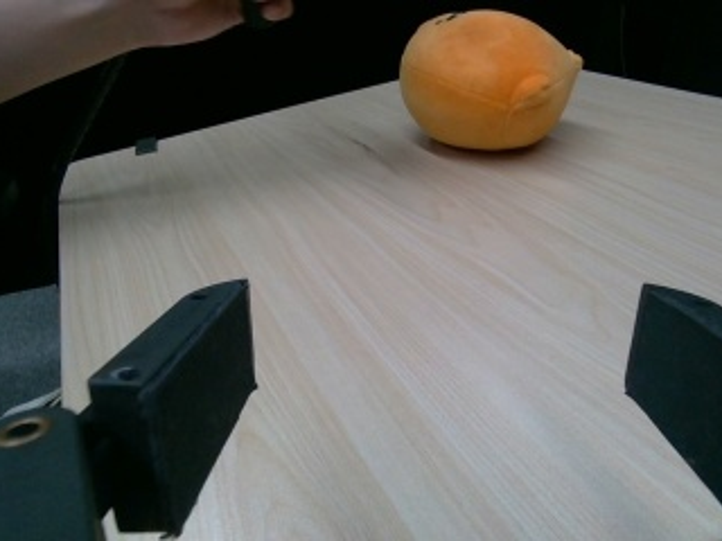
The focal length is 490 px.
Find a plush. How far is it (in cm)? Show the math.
Pixel: (483, 77)
Edges: (407, 49), (563, 113)
Apparent size = √((563 − 407)² + (113 − 49)²) = 169 px
Actual size ≈ 13.3 cm
Distance = focal length × actual size / apparent size = 490 × 13.3 / 169 = 38.6 cm
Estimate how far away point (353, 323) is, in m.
0.26
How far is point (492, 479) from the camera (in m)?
0.18
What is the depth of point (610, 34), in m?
1.42
